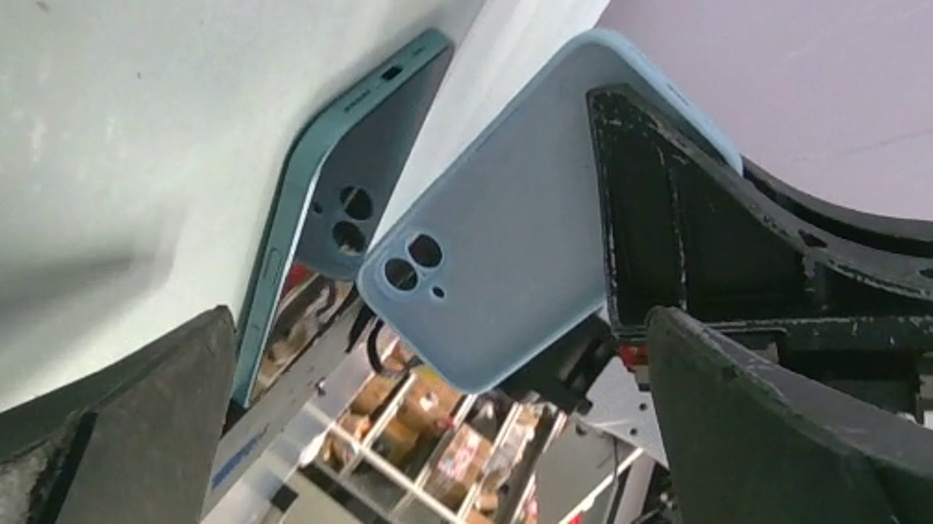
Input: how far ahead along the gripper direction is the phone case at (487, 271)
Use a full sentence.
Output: Measured along the approach axis, the fingertips are short of the phone case at (487, 271) by 87 mm.
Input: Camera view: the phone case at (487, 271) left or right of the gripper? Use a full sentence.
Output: Horizontally, the phone case at (487, 271) is offset from the gripper to the right.
